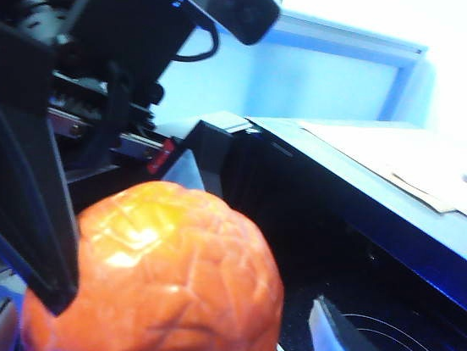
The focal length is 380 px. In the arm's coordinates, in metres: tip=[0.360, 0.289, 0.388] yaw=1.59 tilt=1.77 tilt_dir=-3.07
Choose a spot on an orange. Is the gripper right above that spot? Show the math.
Orange: pixel (154, 273)
Going straight down, the gripper lands at: (165, 303)
Gap right in the image ≈ -0.005 m
Gap up in the image ≈ -0.002 m
Image right, in the arm's axes = (cos(yaw), sin(yaw)) = (cos(1.59), sin(1.59)) = (-0.019, 1.000)
Image up, in the arm's axes = (-sin(yaw), cos(yaw)) = (-1.000, -0.019)
Move = gap right × image right + gap up × image up = -0.005 × (-0.019, 1.000) + (-0.002) × (-1.000, -0.019) = (0.002, -0.005) m
New position = tip + move = (0.360, 0.289) + (0.002, -0.005) = (0.362, 0.284) m
Length of the move = √(0.002² + (-0.005)²) = 0.005 m
Lined up (within 0.02 m)? 0.005 < 0.02, so yes
